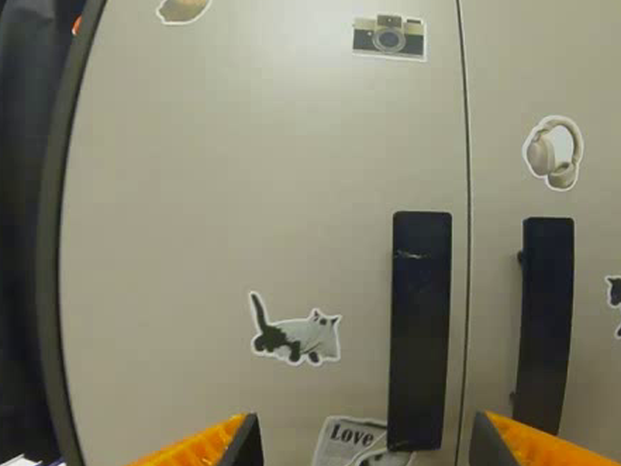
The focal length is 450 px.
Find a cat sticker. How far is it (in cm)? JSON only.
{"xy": [297, 342], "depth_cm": 24.5}
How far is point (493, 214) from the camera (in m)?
0.266
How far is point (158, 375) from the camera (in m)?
0.236
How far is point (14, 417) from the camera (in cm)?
50.6
